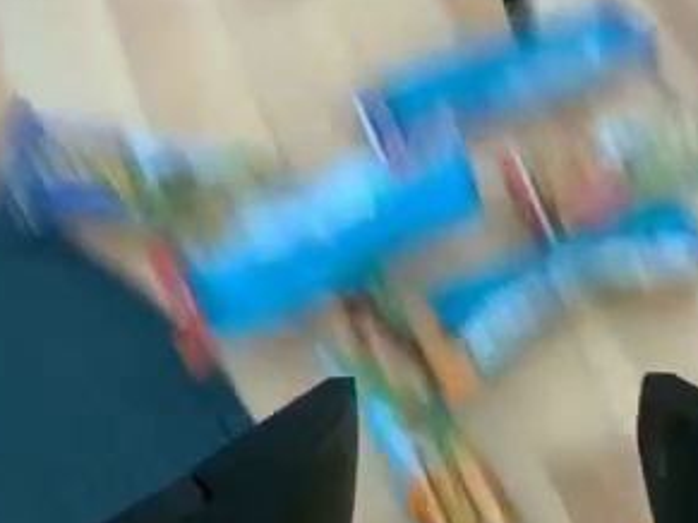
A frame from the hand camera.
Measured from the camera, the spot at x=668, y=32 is 359 millimetres away.
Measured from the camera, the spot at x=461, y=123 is 307 millimetres away.
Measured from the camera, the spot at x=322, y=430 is 86 millimetres away.
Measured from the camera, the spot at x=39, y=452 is 250 millimetres away.
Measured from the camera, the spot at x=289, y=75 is 329 millimetres away.
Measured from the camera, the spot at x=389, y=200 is 259 millimetres away.
